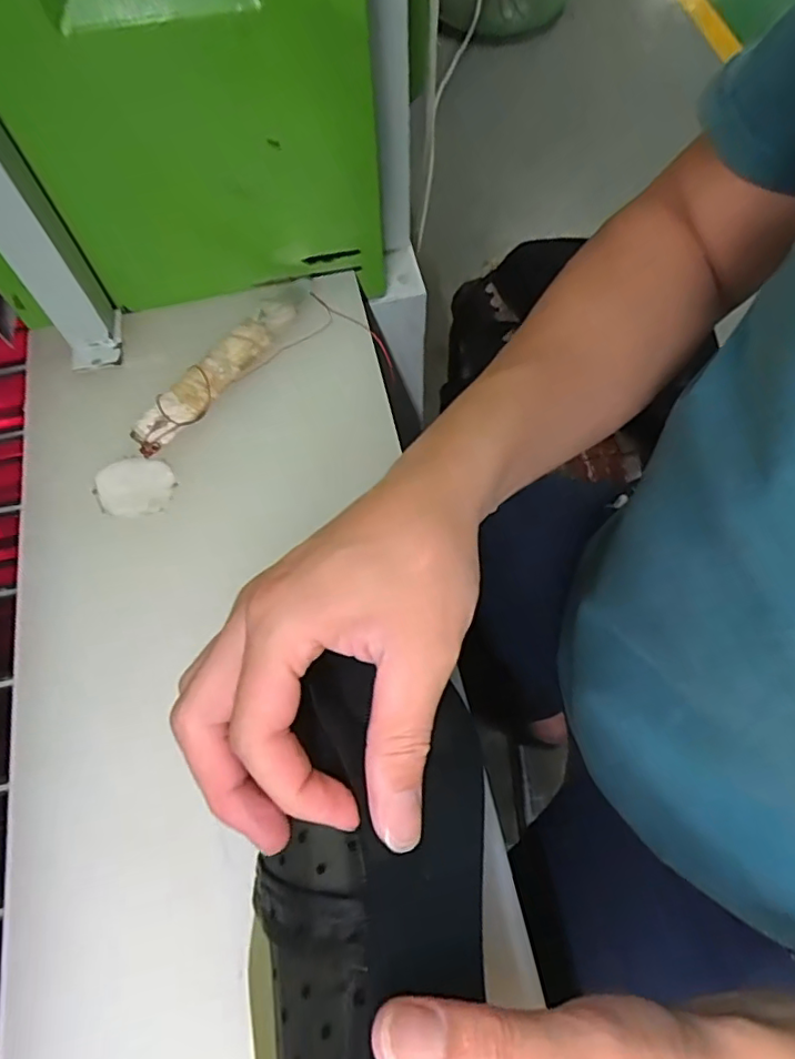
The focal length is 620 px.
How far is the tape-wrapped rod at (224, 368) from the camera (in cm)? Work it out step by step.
Edge pixels: (137, 445), (295, 304)
True size ≈ 14.1 cm
Size in the image = √((295 - 137)² + (445 - 304)²) = 212 px
Distance = focal length · true size / size in the image = 620 · 14.1 / 212 = 41.2 cm
